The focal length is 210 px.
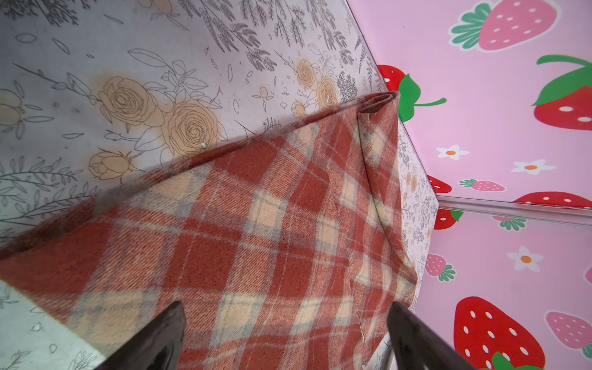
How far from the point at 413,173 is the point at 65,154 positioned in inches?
22.14

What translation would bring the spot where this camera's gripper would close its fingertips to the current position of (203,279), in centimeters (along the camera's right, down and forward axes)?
(-6.8, 1.5, 7.7)

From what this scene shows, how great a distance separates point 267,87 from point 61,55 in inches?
5.42

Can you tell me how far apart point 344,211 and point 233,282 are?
7.03 inches

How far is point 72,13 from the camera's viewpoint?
11.3 cm

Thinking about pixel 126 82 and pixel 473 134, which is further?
pixel 473 134

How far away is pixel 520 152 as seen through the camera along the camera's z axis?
42.1cm

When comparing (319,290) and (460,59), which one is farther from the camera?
(460,59)

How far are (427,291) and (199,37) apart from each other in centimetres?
82.3

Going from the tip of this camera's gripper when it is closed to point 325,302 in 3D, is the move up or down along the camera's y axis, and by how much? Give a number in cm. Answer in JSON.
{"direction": "down", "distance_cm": 8.8}

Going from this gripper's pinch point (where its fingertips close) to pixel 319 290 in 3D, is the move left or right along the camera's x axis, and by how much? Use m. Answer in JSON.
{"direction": "right", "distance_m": 0.043}

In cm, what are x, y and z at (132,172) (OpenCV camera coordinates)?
(-10.3, -1.4, 13.7)

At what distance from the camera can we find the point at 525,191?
0.526m

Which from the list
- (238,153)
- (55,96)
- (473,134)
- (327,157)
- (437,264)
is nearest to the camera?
(55,96)

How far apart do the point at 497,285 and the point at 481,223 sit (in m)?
0.167

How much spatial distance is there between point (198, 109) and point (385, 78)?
35.8cm

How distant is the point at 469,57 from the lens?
0.301 meters

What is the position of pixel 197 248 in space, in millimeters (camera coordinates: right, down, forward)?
(-72, 41, 167)

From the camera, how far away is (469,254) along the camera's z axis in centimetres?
62.5

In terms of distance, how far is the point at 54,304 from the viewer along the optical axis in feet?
0.380

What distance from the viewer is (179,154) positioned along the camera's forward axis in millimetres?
155

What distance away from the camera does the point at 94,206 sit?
12.7 centimetres

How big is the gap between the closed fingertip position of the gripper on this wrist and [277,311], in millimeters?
152

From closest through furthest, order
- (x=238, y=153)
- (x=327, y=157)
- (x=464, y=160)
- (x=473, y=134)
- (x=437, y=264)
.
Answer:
(x=238, y=153)
(x=327, y=157)
(x=473, y=134)
(x=464, y=160)
(x=437, y=264)

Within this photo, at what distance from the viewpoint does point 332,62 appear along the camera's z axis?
258 millimetres

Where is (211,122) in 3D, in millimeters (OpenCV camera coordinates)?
(-62, -55, 168)

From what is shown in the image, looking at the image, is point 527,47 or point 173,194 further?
point 527,47
